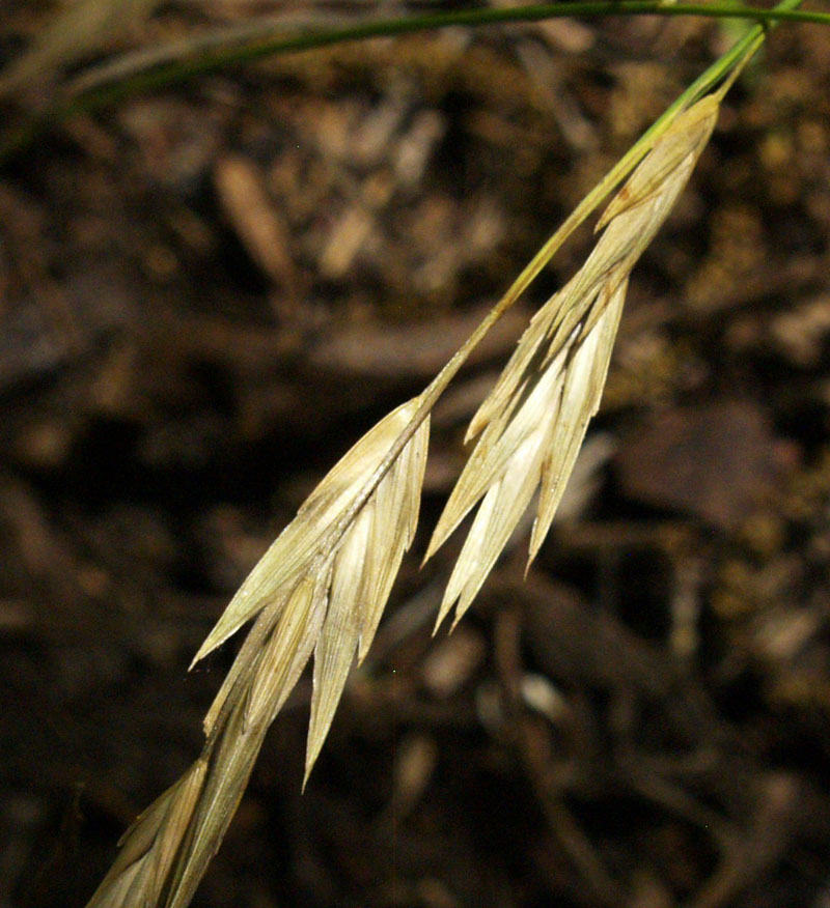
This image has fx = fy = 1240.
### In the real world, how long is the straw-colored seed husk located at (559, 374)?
I make the straw-colored seed husk located at (559, 374) about 2.6 cm.

